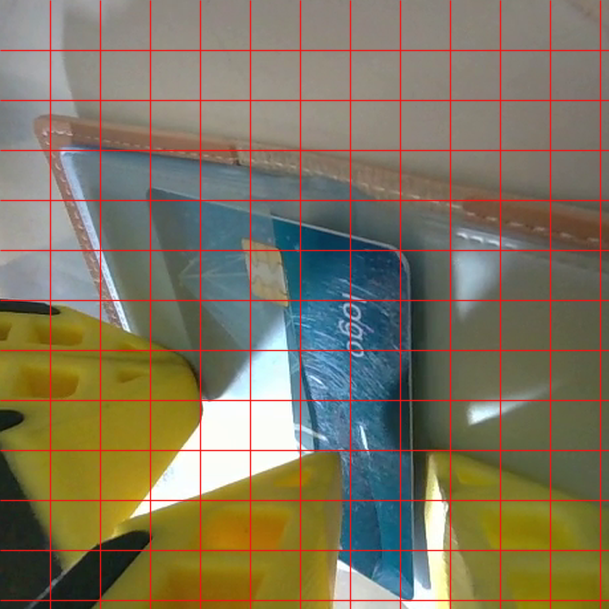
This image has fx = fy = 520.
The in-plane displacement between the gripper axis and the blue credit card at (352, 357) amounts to 5 millimeters left and 25 millimeters up.
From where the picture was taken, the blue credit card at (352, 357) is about 84 millimeters away.
